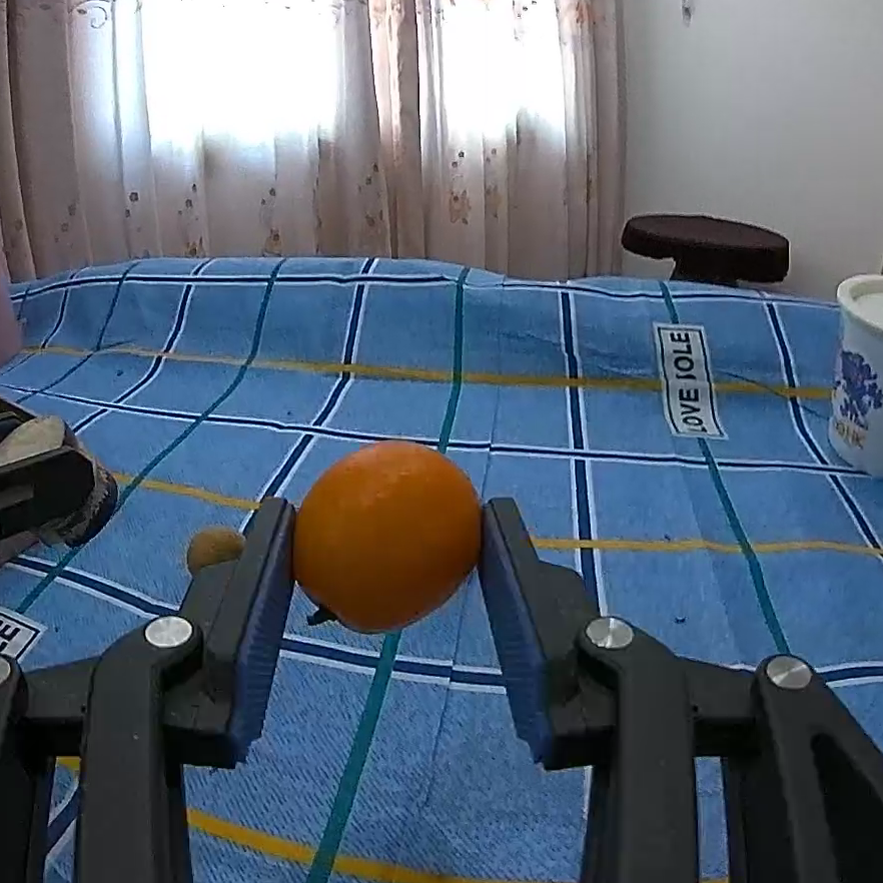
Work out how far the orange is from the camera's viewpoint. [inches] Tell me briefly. Depth: 4.2 inches.
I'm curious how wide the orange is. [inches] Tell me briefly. Roughly 1.3 inches.
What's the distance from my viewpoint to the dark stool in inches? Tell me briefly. 69.2 inches from the camera.
